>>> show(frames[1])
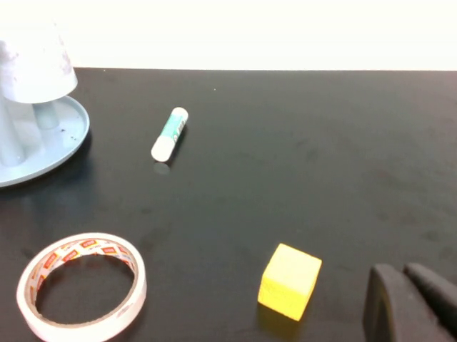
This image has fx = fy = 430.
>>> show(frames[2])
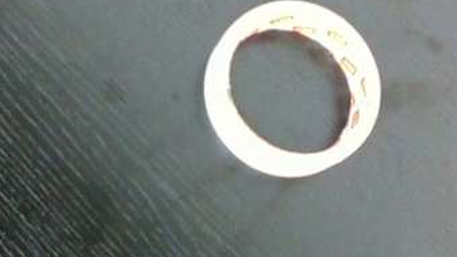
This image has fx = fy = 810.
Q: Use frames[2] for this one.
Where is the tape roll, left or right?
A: Right.
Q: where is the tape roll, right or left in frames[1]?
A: Left.
